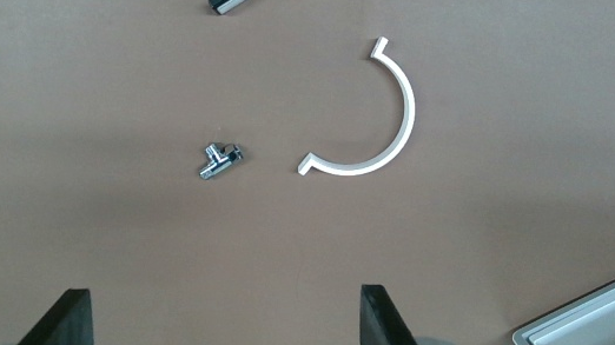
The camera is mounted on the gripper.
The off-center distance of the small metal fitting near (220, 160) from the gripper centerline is 0.036 m to the left.
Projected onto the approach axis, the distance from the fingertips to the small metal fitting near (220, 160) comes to 0.410 m.
